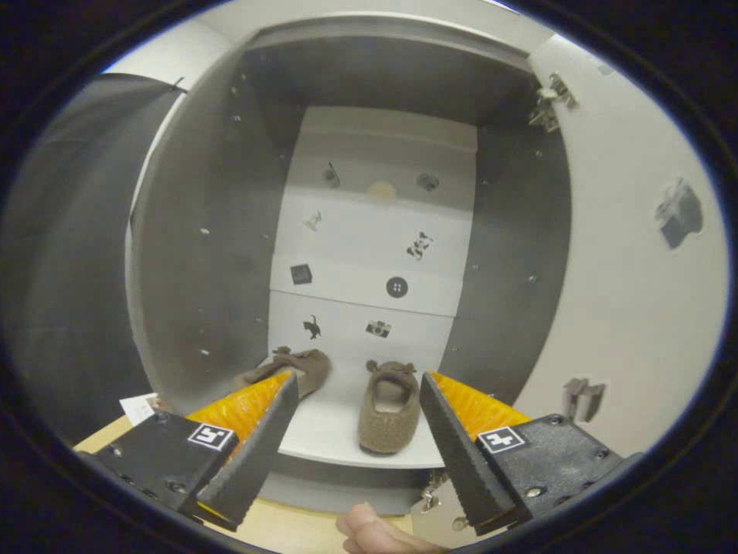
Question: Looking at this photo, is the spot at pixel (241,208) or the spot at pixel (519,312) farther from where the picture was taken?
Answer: The spot at pixel (241,208)

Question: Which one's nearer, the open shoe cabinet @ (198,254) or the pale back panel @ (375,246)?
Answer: The open shoe cabinet

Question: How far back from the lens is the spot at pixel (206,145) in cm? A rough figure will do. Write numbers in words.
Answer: Nineteen centimetres

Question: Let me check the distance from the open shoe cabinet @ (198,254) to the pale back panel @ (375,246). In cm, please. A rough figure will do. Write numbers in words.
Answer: Twenty-nine centimetres

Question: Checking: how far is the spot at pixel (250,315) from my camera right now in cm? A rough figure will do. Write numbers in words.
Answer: Thirty-eight centimetres

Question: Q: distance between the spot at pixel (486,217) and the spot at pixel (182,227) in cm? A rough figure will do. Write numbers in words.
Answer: Forty-one centimetres

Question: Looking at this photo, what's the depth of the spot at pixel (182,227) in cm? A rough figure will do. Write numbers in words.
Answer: Nineteen centimetres

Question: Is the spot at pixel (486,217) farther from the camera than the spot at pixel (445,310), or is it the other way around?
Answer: The spot at pixel (445,310)

